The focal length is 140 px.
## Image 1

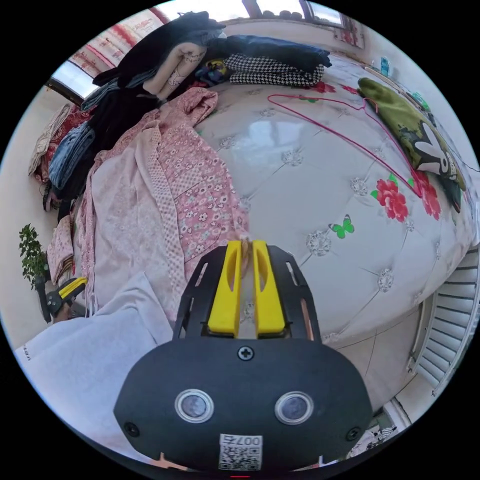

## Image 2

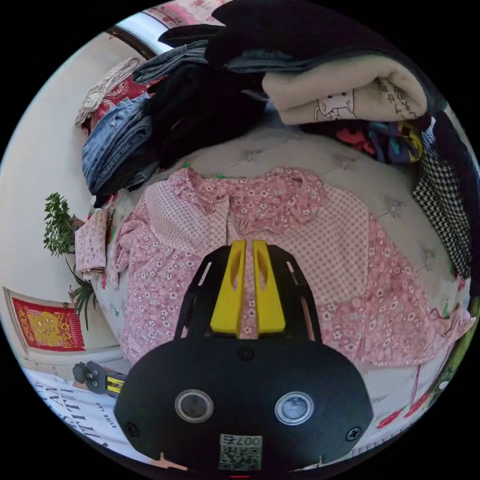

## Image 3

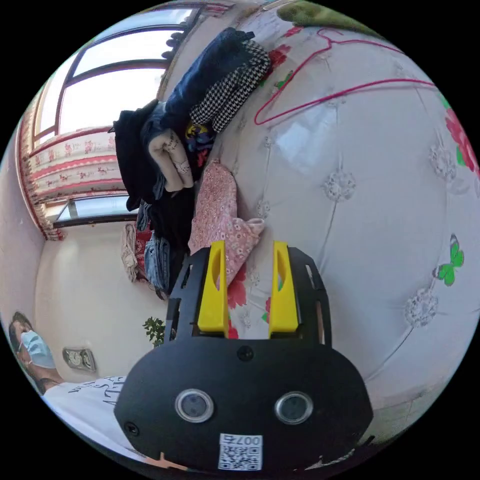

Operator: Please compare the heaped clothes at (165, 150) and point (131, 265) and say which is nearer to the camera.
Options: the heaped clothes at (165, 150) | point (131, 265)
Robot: the heaped clothes at (165, 150)
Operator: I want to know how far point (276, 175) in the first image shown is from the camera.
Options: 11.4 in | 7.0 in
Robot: 7.0 in
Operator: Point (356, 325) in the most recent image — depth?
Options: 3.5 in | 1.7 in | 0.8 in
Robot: 3.5 in
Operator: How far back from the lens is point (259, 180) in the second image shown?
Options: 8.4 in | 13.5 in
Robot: 8.4 in
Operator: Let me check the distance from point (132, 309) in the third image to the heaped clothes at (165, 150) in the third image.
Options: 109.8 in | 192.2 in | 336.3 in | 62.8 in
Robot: 62.8 in
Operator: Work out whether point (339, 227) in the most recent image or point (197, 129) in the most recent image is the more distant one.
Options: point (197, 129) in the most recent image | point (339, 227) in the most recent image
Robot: point (197, 129) in the most recent image
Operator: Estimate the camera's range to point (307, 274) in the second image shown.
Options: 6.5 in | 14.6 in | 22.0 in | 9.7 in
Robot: 6.5 in
